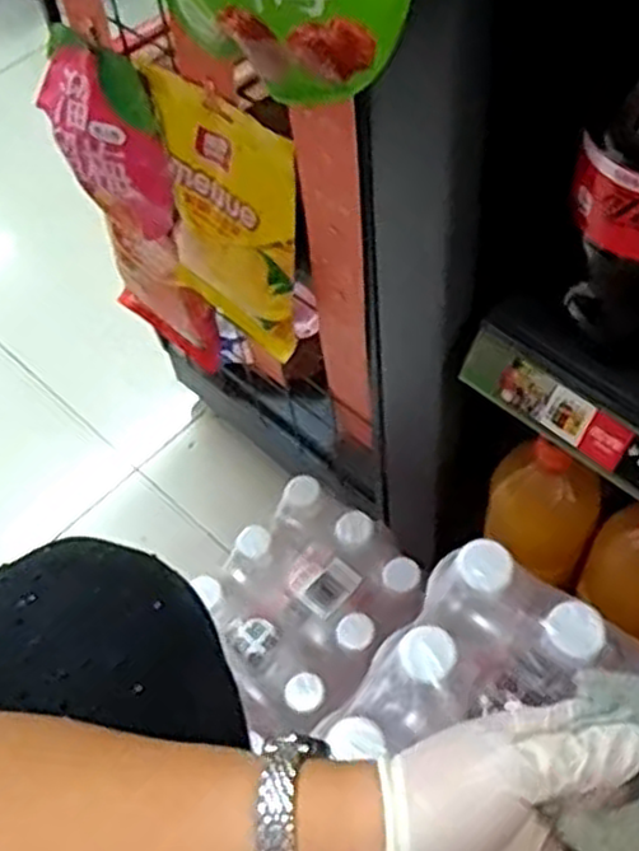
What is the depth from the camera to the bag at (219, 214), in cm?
67.3
